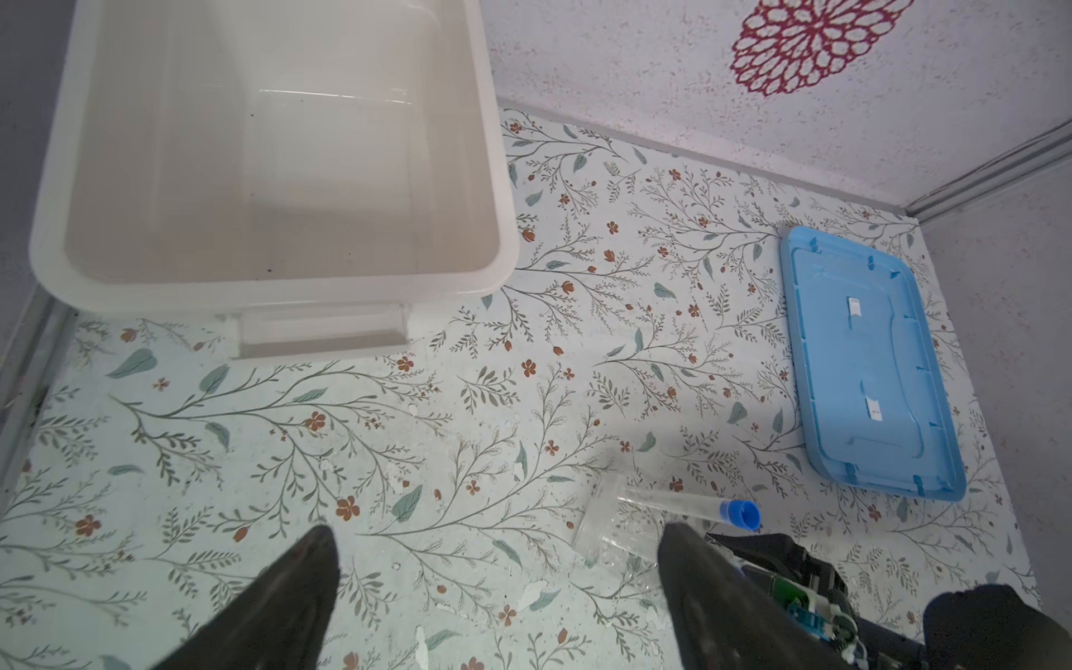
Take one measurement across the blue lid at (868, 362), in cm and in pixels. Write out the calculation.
Physical size ~ 33.6 cm
Edge pixels: (847, 240), (891, 493)
Apparent size = sqrt((891 - 847)**2 + (493 - 240)**2) = 257 px
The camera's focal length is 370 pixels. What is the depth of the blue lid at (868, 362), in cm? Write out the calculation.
Distance from the camera = focal length * physical size / apparent size = 370 * 33.6 / 257 = 48.4 cm
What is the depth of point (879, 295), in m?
0.567
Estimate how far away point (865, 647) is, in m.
0.257
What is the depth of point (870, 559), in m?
0.438
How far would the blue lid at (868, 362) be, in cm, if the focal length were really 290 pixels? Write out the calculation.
Distance from the camera = focal length * physical size / apparent size = 290 * 33.6 / 257 = 37.9 cm
